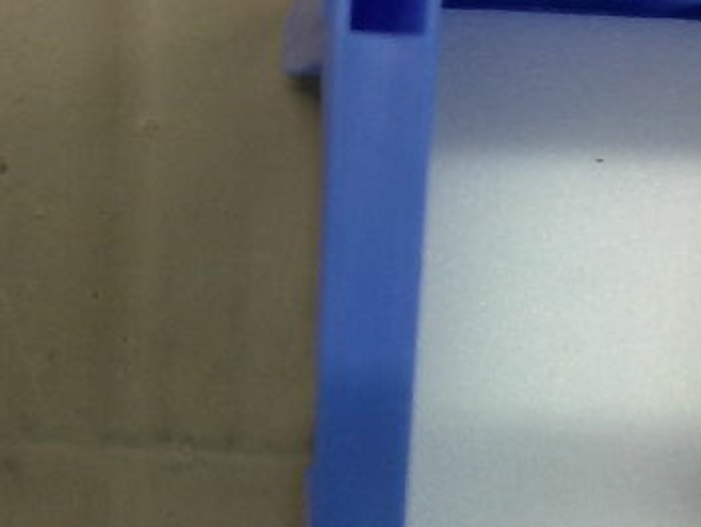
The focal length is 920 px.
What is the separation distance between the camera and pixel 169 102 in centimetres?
23.4

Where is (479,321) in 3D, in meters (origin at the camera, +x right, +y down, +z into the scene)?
(0.033, 0.015, 0.240)

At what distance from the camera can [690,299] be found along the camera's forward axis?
0.244 m

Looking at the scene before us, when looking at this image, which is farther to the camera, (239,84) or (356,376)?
(239,84)

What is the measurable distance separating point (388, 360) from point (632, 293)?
15.3 cm

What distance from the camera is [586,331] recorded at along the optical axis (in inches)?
9.61

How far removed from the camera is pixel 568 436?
24.9 centimetres

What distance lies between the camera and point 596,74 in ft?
0.770

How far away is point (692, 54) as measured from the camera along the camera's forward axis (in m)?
0.235

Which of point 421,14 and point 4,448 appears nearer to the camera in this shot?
point 421,14

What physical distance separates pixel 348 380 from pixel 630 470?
17.0 cm

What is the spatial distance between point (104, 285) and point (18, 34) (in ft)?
0.218

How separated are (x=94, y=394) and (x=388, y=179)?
16.7 centimetres

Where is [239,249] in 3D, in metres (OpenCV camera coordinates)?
(-0.029, -0.004, 0.242)

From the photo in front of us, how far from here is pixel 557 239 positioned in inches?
9.43

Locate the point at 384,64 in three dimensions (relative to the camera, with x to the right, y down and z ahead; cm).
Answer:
(0.4, -2.1, 10.0)

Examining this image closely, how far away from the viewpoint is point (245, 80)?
0.234 meters

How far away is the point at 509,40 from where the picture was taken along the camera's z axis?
231 millimetres

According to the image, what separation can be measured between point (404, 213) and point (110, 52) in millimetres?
151

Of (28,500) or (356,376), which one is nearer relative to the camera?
(356,376)

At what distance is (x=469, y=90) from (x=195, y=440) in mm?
118
